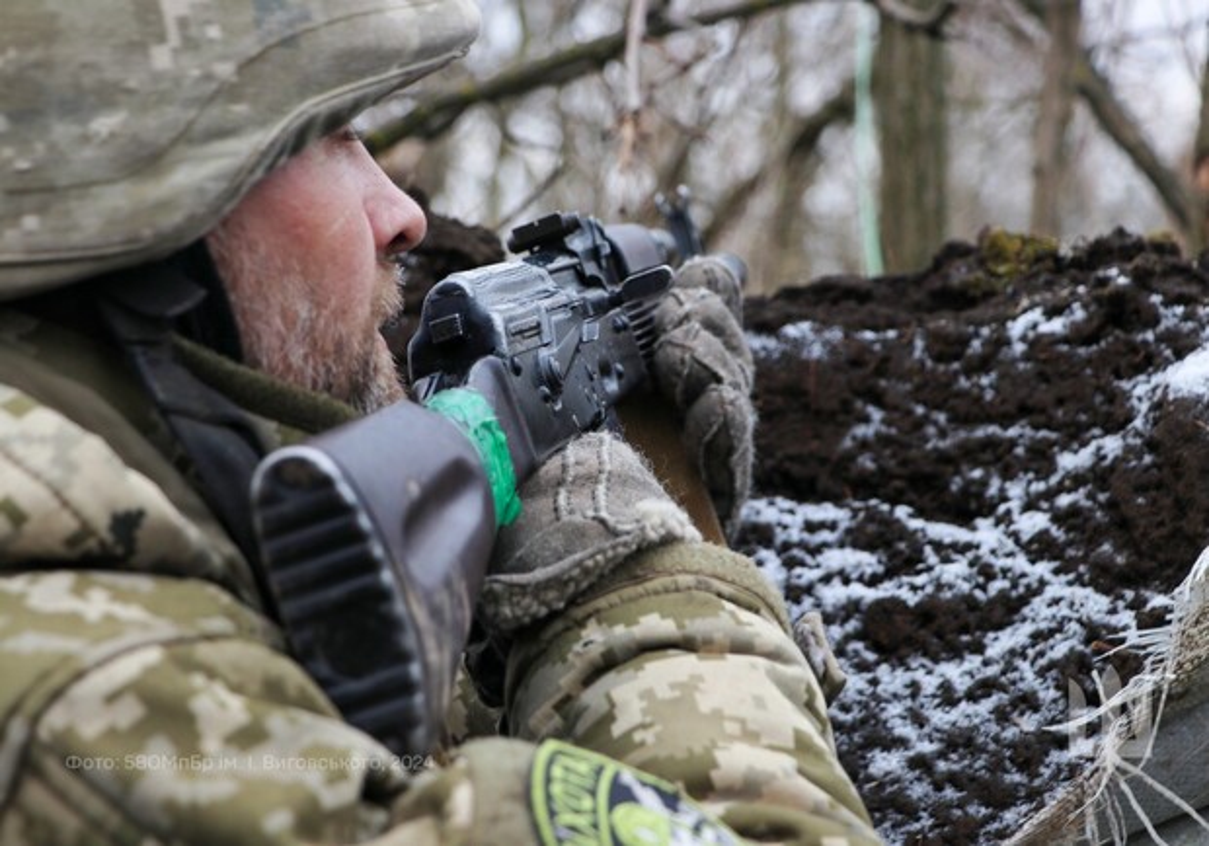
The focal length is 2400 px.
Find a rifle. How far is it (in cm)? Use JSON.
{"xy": [428, 472], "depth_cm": 165.5}
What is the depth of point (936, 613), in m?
2.457
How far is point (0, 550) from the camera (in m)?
1.532
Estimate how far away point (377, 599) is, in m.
1.537
